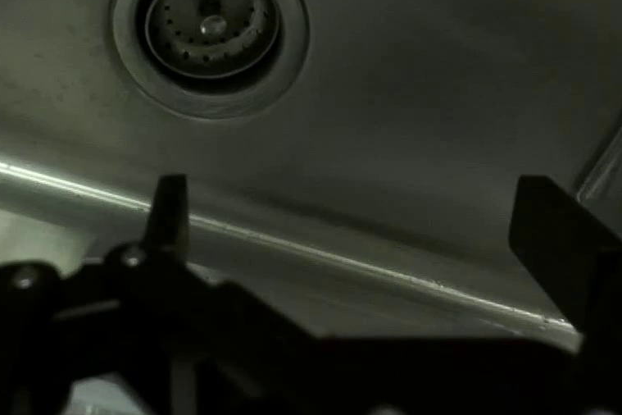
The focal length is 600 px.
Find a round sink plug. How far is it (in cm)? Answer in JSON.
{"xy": [210, 22], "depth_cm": 35.8}
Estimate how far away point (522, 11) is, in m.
0.33
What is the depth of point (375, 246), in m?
0.42
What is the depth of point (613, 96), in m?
0.35
